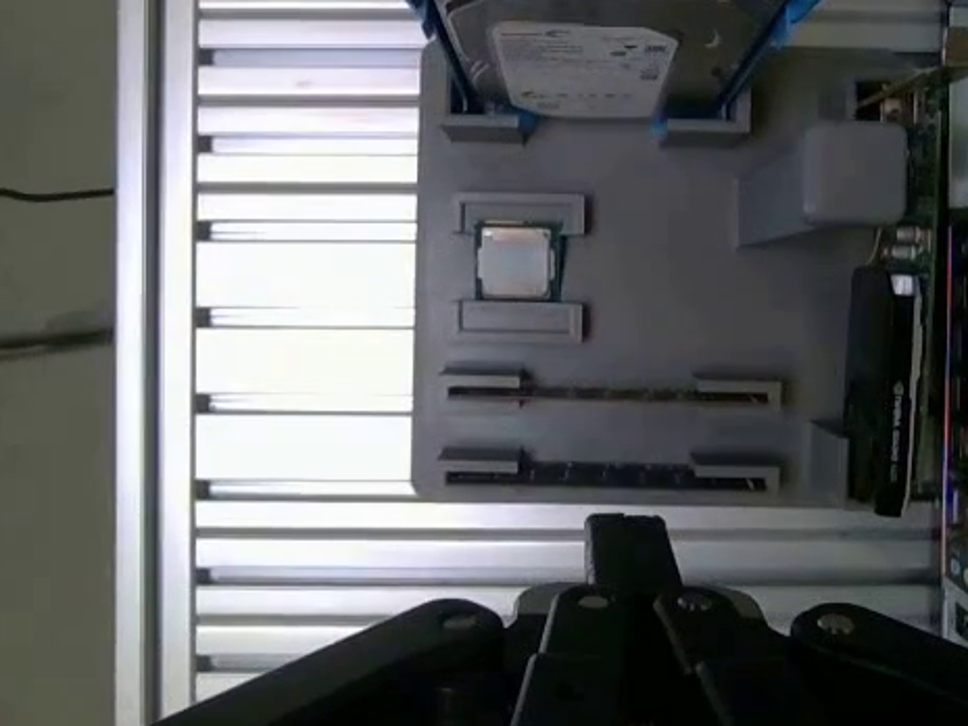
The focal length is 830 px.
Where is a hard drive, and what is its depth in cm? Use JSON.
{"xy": [601, 21], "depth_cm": 24.2}
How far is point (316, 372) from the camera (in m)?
0.37
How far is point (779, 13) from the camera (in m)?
0.24
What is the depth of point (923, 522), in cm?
37.4
